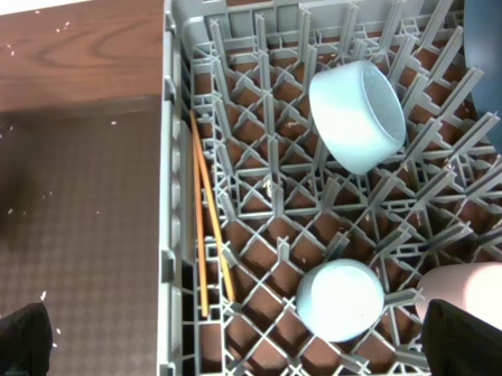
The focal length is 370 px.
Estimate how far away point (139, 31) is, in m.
0.550
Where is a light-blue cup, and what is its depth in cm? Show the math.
Position in the image: (342, 295)
Edge pixels: (321, 266), (359, 334)
Size in the image = √((359 − 321)² + (334 − 266)²) = 78 px
Physical size ≈ 5.9 cm
Distance from the camera = focal length × physical size ÷ size in the image = 370 × 5.9 ÷ 78 = 28.0 cm
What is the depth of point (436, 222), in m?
0.392
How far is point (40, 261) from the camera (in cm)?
43.9
